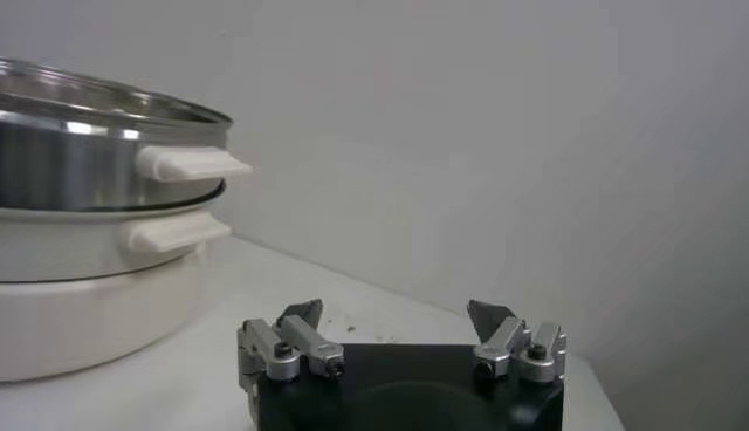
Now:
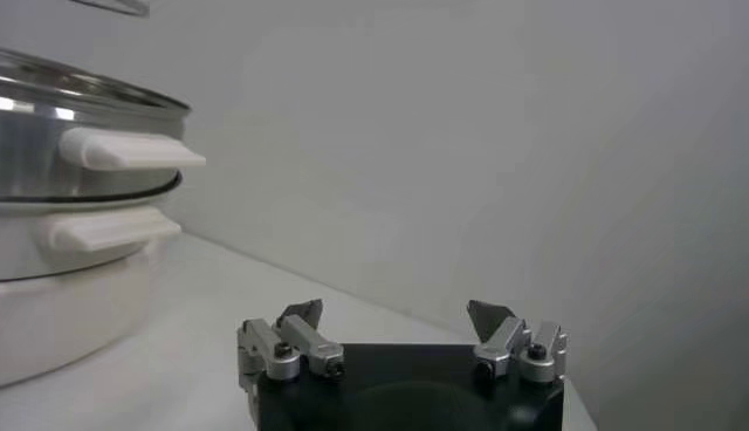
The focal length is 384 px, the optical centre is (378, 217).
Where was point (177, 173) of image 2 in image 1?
[221, 181]
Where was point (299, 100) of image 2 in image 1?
[327, 104]
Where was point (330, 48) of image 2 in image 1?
[356, 54]
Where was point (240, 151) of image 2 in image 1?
[273, 154]
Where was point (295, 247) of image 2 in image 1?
[326, 244]
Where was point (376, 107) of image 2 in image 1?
[400, 109]
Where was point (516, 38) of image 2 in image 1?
[536, 37]
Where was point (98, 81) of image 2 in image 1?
[150, 97]
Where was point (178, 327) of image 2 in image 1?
[226, 318]
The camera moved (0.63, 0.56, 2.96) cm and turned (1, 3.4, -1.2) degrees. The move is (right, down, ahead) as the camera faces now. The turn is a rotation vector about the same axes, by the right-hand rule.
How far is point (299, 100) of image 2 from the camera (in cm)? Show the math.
In image 1: (327, 104)
Lens distortion: small
With the camera's turn undone = (327, 104) rotated by (-1, -3.4, 1.2) degrees = (306, 109)
Parallax in y = 109 − 100 = 9 px, too small to triangulate
Depth by eye ≈ 57.3 cm
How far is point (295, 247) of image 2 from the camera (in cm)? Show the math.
In image 1: (326, 244)
Lens distortion: small
With the camera's turn undone = (326, 244) rotated by (-1, -3.4, 1.2) degrees = (302, 250)
Parallax in x = 302 − 295 = 7 px, too small to triangulate
Depth by eye ≈ 61.1 cm
